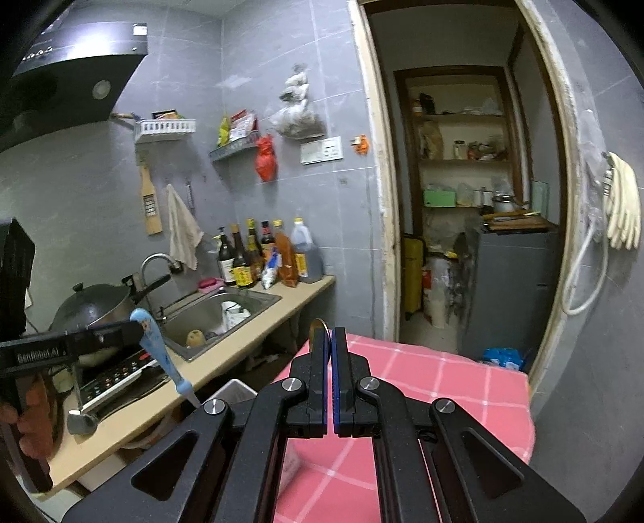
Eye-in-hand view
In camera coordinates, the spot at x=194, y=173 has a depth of 0.952 m.
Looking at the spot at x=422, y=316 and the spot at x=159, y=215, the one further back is the spot at x=422, y=316.
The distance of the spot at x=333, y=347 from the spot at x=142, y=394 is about 0.592 m.
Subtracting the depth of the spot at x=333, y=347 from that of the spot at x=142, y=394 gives 0.310 m.
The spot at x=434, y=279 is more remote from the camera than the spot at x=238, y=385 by 1.380 m.
